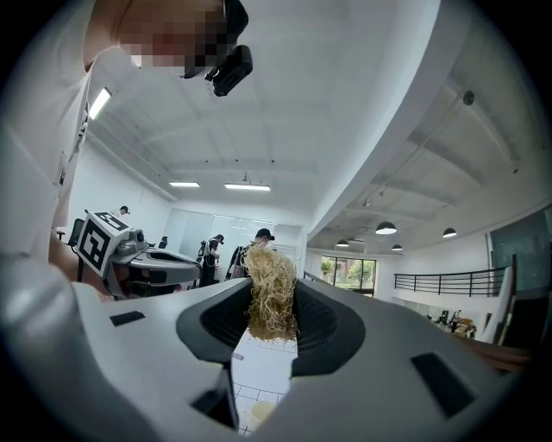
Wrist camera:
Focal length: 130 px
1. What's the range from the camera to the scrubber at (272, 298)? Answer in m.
roughly 0.08 m
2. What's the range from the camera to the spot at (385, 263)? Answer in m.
roughly 5.11 m
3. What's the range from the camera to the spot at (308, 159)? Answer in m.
roughly 3.12 m
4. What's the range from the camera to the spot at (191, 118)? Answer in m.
roughly 2.32 m
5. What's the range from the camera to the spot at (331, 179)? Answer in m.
roughly 2.09 m
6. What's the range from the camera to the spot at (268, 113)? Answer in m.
roughly 2.18 m
